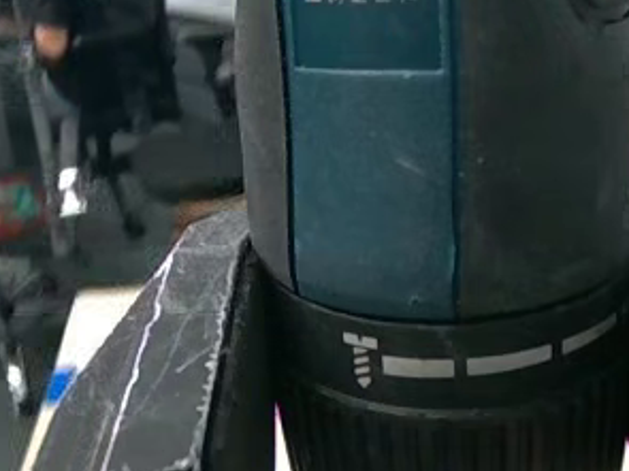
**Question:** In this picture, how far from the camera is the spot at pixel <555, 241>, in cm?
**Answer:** 6.9 cm.

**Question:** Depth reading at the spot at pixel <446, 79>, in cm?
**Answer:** 6.3 cm.

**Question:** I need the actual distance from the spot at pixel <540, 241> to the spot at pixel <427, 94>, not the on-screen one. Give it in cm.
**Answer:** 1.6 cm.

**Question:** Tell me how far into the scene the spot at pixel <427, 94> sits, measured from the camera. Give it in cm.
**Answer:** 6.4 cm.

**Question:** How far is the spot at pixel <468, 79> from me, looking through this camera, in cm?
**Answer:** 6.3 cm.

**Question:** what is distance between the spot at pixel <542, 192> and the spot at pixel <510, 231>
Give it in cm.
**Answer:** 0.4 cm.

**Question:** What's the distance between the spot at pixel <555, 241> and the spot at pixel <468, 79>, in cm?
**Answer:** 1.6 cm.

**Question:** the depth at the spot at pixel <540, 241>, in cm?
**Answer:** 6.9 cm.

